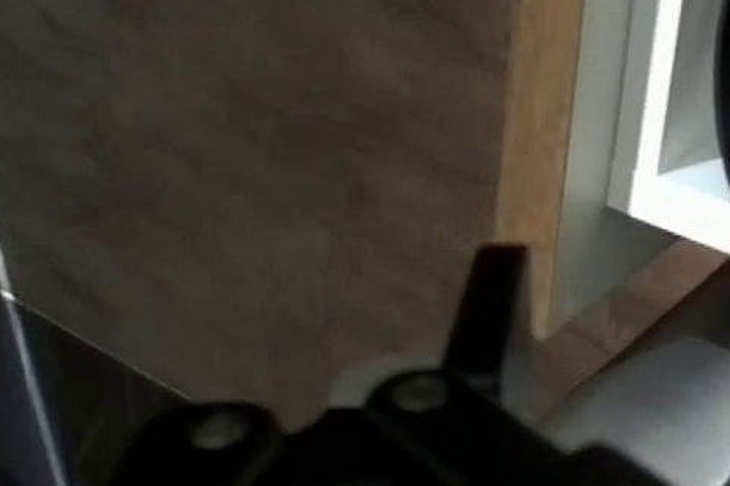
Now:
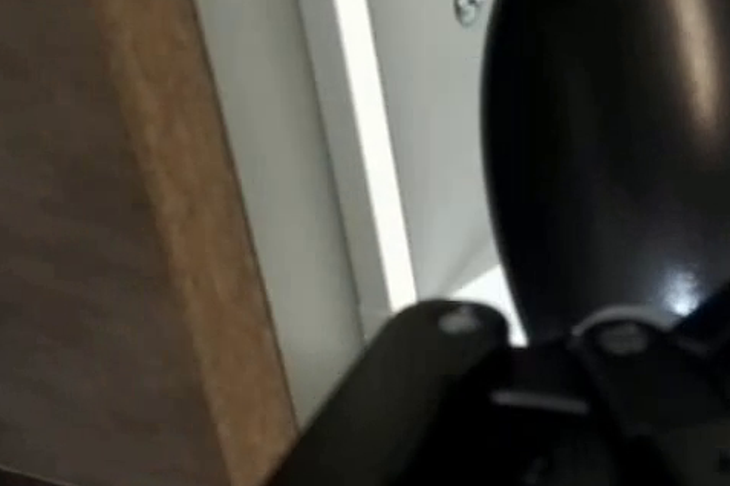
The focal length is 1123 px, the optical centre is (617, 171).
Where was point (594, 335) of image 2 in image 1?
on the gripper
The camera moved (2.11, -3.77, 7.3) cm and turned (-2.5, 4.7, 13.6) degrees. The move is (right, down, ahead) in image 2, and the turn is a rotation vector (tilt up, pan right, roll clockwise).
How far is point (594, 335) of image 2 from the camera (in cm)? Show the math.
In image 1: it moves with the camera, so can't triangulate
Depth ≈ 12.2 cm
